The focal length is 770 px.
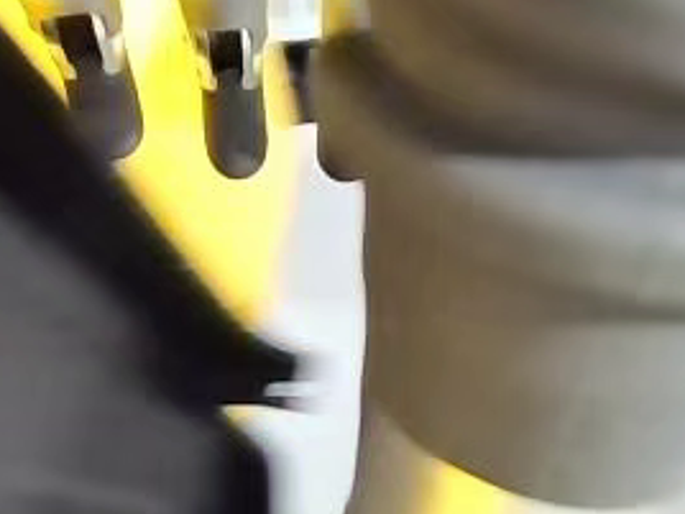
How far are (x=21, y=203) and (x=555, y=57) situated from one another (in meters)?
0.148

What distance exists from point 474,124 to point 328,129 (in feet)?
0.042

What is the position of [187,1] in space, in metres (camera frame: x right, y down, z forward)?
(-0.025, -0.041, 0.130)

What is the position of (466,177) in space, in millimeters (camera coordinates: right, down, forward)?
(8, -5, 53)

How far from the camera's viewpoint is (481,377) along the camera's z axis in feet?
0.186

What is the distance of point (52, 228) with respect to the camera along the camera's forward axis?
182 millimetres

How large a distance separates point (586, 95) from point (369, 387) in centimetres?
2.9

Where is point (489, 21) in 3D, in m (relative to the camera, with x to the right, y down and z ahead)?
(0.009, -0.015, 0.051)

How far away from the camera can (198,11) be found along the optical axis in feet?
0.430

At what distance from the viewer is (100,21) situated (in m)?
0.129

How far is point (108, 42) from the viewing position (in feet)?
0.438

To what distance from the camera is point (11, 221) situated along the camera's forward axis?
0.172 meters

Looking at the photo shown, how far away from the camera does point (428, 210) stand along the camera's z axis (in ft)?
0.180

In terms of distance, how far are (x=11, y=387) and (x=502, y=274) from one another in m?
0.150

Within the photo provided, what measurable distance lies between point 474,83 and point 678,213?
0.052 feet

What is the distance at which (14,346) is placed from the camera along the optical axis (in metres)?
0.174

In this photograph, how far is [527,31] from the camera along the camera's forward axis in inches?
1.97
